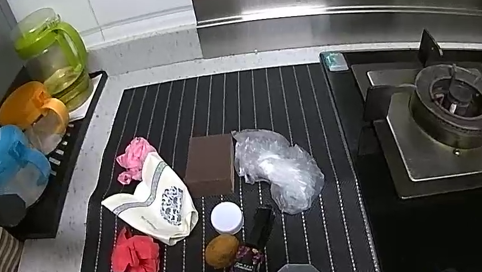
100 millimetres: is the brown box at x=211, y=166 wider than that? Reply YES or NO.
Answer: NO
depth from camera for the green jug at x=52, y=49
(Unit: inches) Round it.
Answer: 16 inches from the camera.
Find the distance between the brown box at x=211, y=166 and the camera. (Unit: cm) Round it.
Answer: The brown box at x=211, y=166 sits about 36 centimetres away.
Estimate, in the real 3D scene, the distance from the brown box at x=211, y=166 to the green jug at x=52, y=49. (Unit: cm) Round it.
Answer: I get 31 centimetres.
